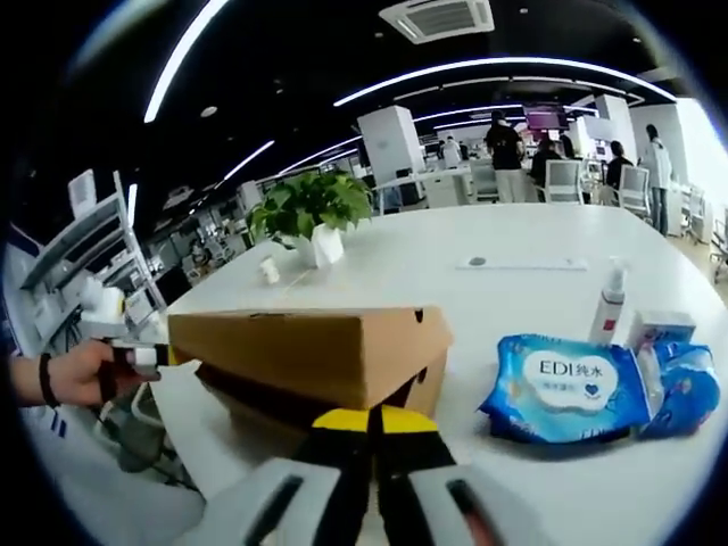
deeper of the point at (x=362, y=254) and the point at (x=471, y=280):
point at (x=362, y=254)
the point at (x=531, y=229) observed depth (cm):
56.1
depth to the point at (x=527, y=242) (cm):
49.9
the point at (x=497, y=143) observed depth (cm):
204.2
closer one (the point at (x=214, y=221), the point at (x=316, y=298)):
point at (x=316, y=298)
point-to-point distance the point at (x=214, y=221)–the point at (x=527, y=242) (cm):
684.5
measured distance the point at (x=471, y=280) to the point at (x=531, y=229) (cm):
33.7
